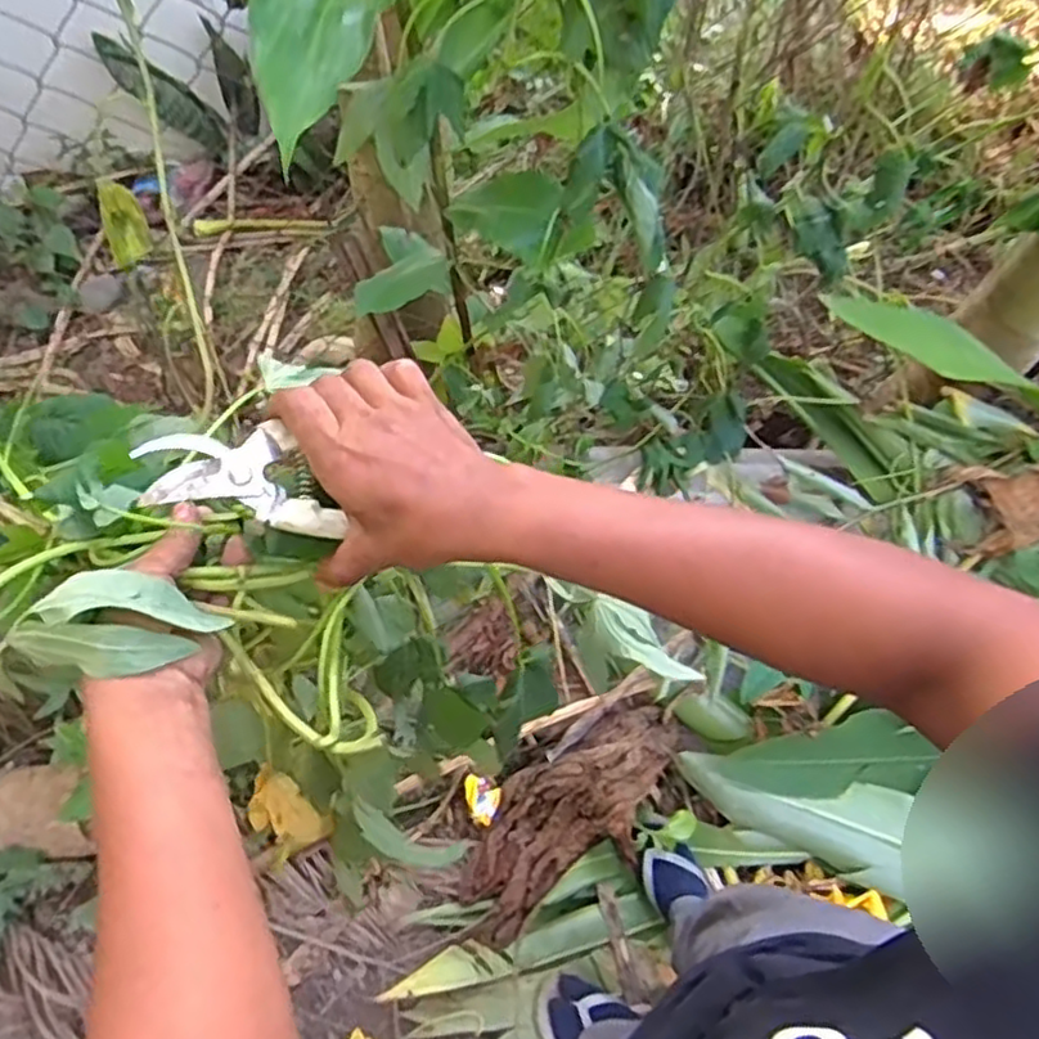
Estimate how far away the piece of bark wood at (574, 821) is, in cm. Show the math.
Opposite edges: (460, 897), (678, 736)
Actual size ≈ 39.7 cm
Size in pixels = √((678 − 460)² + (897 − 736)²) = 271 px
Focal length ≈ 820 px
Depth = focal length × actual size / size in pixels = 820 × 39.7 / 271 = 120.1 cm
